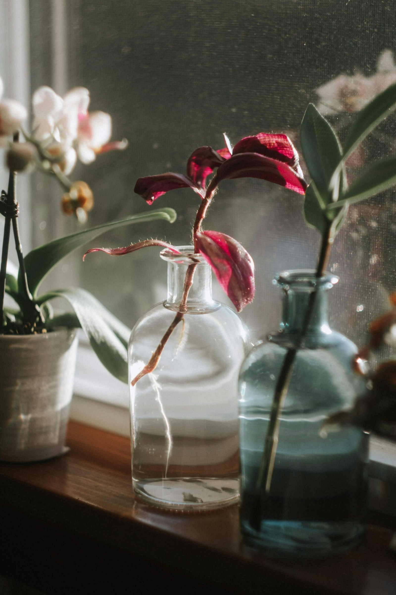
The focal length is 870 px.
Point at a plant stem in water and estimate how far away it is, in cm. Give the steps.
Position in the image: (184, 296)
Edges: (132, 385), (213, 193)
Size in pixels = sqrt((213 - 132)^2 + (385 - 193)^2) = 208 px
Physical size: about 11.2 cm
Distance from the camera = focal length * physical size / size in pixels = 870 * 11.2 / 208 = 46.8 cm
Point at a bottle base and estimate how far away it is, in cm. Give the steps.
Position in the image: (304, 538)
Edges: (244, 538), (363, 535)
Size in pixels = sqrt((363 - 244)^2 + (538 - 535)^2) = 119 px
Physical size: about 5.6 cm
Distance from the camera = focal length * physical size / size in pixels = 870 * 5.6 / 119 = 40.9 cm
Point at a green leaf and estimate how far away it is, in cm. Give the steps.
Position in the image: (77, 240)
Edges: (18, 278), (173, 209)
Size in pixels = sqrt((173 - 18)^2 + (278 - 209)^2) = 170 px
Physical size: about 10.3 cm
Distance from the camera = focal length * physical size / size in pixels = 870 * 10.3 / 170 = 52.7 cm
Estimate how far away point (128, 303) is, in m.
0.655
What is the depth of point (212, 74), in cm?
56.6
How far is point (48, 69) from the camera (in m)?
0.686
